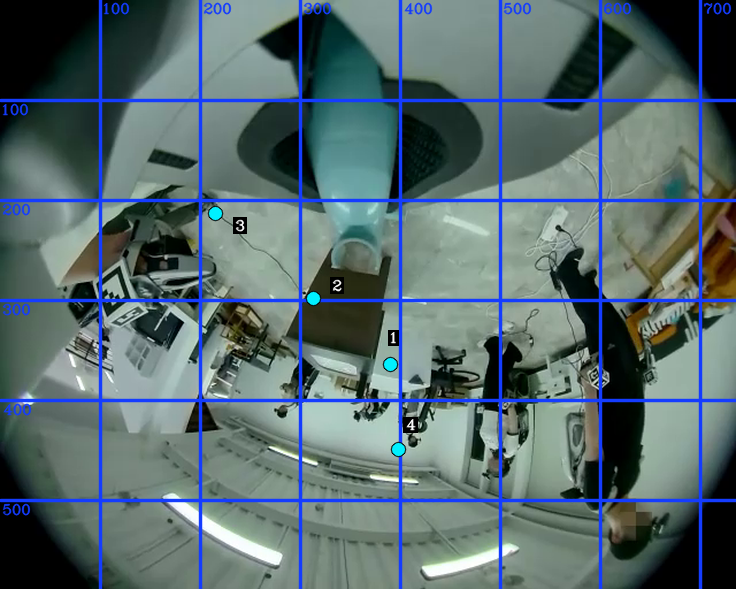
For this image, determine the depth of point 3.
About 1.17 meters.

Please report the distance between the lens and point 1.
About 1.94 meters.

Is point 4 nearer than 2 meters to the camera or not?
No.

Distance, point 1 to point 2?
About 1.37 meters.

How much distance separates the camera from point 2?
About 1.00 meters.

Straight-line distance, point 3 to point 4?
About 6.15 meters.

